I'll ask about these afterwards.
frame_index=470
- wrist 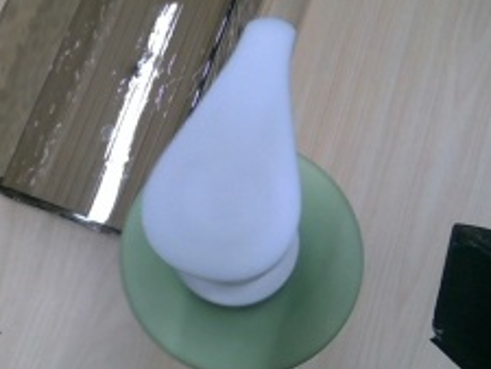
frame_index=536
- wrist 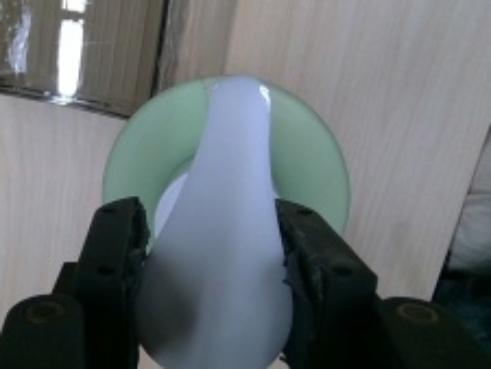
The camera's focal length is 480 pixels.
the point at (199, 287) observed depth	4 inches
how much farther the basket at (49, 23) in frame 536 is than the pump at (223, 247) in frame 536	10 inches
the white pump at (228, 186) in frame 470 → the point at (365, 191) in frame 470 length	11 inches
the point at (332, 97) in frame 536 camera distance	14 inches
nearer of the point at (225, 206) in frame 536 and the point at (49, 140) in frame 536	the point at (225, 206) in frame 536
